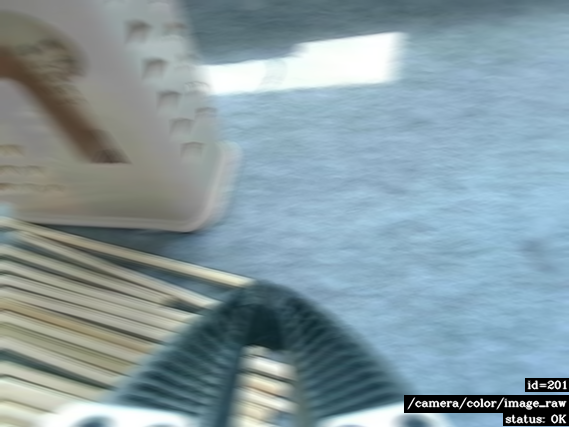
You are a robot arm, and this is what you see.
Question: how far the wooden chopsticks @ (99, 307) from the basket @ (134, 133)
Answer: 9.4 centimetres

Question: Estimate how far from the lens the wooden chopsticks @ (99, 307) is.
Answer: 20.7 centimetres

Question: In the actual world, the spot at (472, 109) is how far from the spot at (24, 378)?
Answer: 29.2 centimetres

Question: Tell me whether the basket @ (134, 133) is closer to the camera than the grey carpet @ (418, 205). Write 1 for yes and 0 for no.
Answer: 1

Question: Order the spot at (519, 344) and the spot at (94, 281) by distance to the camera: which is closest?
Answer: the spot at (519, 344)

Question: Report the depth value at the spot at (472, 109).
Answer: 26.0 centimetres

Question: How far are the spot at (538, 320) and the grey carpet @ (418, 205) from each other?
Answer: 7.9 centimetres

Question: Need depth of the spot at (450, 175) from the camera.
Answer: 23.2 centimetres

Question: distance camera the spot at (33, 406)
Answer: 18.0 centimetres

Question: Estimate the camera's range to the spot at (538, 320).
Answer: 18.0 centimetres

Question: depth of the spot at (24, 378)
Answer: 18.9 centimetres

